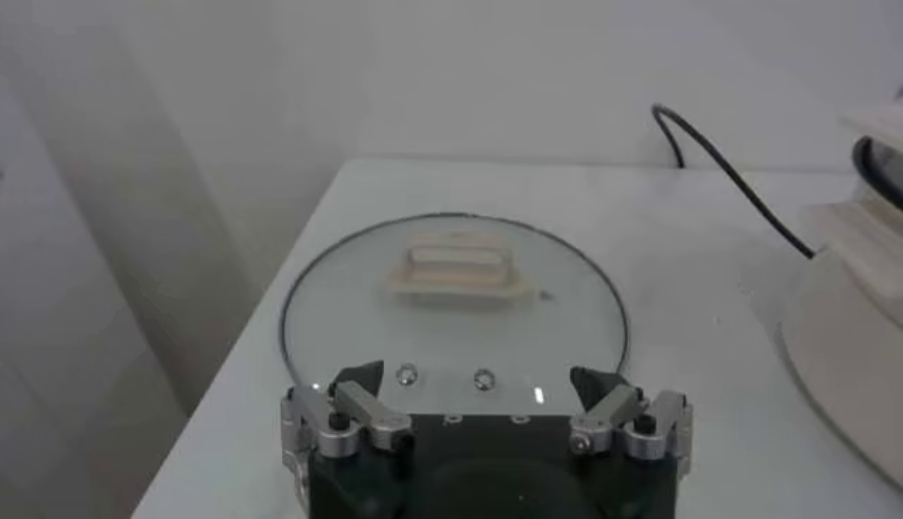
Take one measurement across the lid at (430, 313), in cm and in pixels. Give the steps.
Actual size ≈ 27.6 cm
Edges: (284, 313), (624, 313)
Size in pixels = 624 - 284 = 340 px
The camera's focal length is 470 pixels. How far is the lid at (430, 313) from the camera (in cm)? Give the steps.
Distance from the camera = focal length * actual size / size in pixels = 470 * 27.6 / 340 = 38.2 cm
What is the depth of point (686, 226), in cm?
49.6
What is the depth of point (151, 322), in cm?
80.3
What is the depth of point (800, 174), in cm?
61.5
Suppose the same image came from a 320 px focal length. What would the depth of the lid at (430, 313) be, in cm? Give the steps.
Distance from the camera = focal length * actual size / size in pixels = 320 * 27.6 / 340 = 26.0 cm
